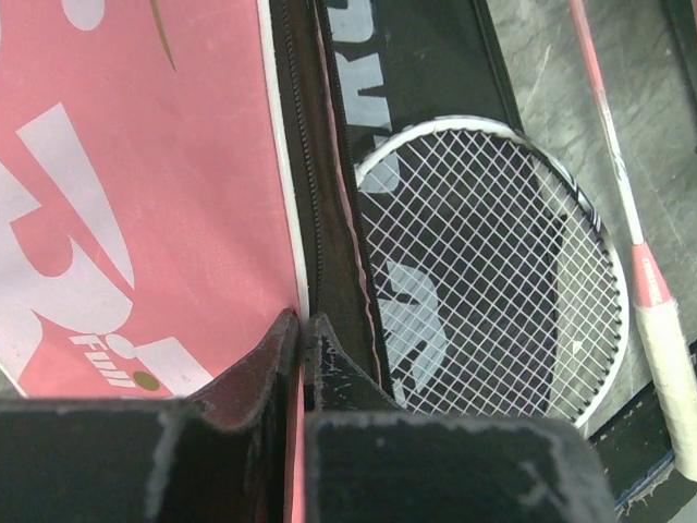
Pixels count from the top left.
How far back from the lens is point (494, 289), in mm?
314
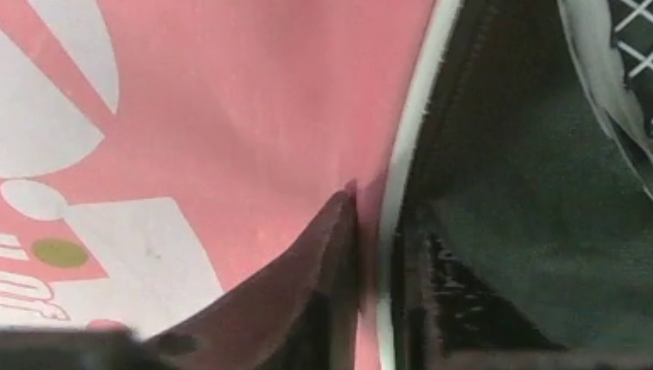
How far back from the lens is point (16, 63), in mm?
165
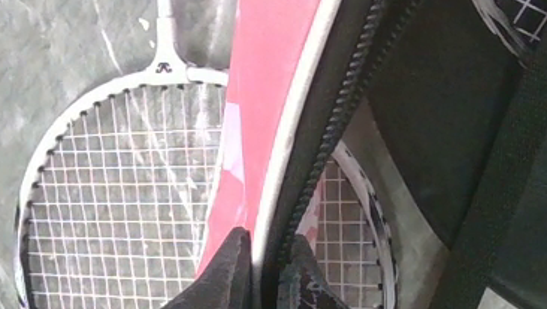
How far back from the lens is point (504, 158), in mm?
257
